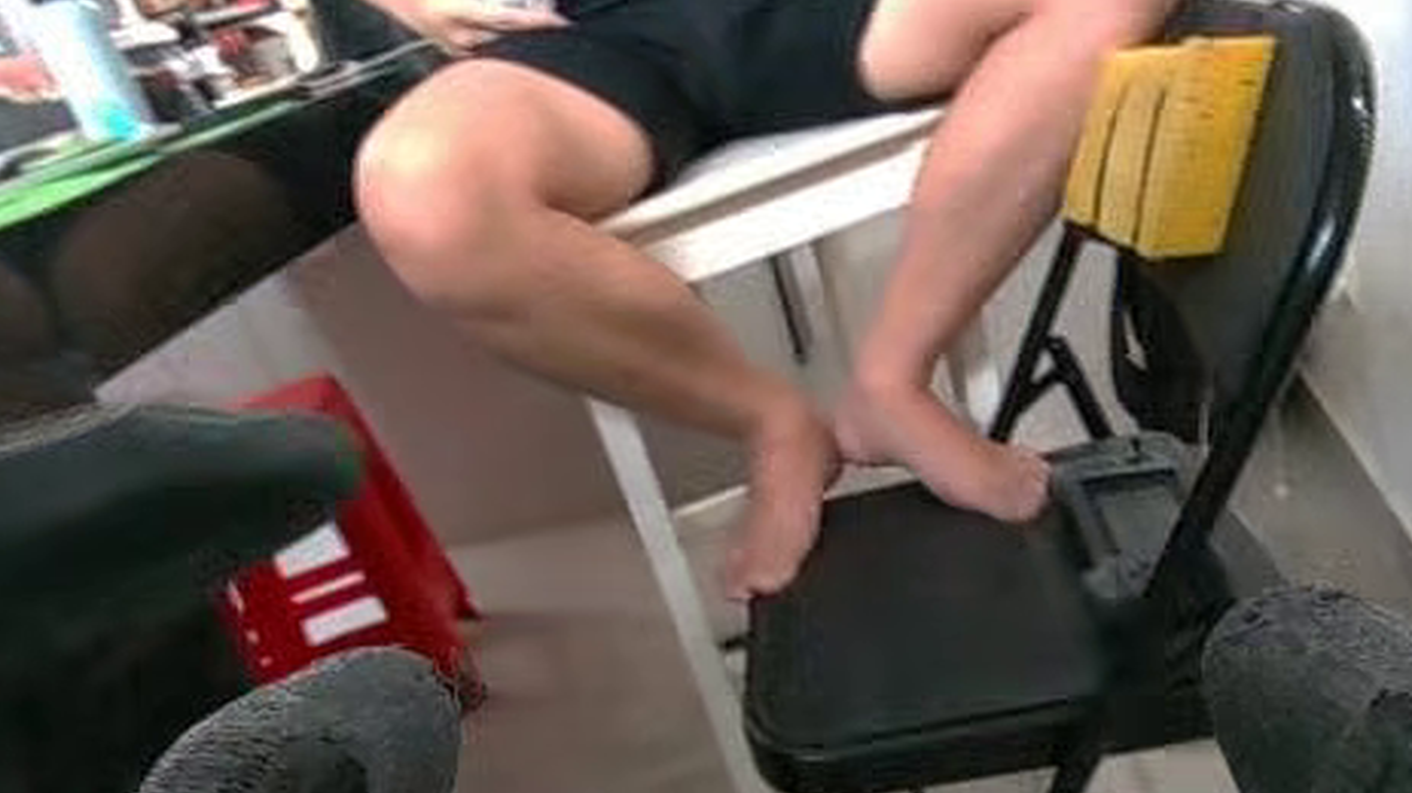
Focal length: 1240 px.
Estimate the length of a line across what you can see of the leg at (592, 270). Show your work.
Physical size ≈ 43.1 cm
Opposite edges: (406, 101), (825, 483)
Size in the image = √((825 − 406)² + (483 − 101)²) = 567 px
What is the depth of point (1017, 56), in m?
0.872
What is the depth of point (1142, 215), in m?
0.730
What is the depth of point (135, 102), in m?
1.596
